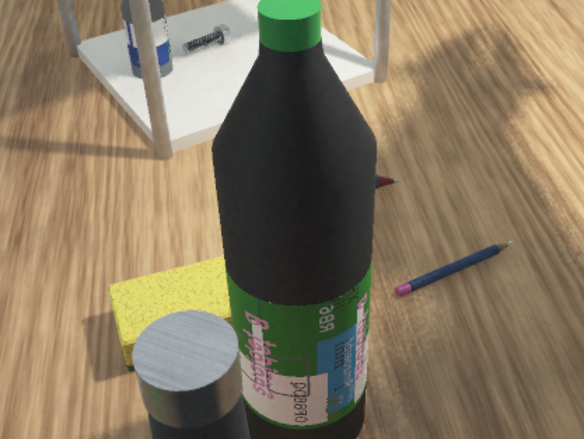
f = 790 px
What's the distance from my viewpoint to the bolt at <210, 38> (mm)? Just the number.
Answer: 954
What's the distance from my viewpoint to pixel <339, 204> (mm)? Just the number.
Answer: 398
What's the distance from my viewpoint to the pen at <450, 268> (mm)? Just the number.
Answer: 666
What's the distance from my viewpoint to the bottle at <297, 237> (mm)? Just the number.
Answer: 404
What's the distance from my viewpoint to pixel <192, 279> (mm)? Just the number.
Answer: 630
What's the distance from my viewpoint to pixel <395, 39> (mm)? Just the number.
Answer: 1001
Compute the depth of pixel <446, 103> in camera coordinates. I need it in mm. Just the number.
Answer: 883
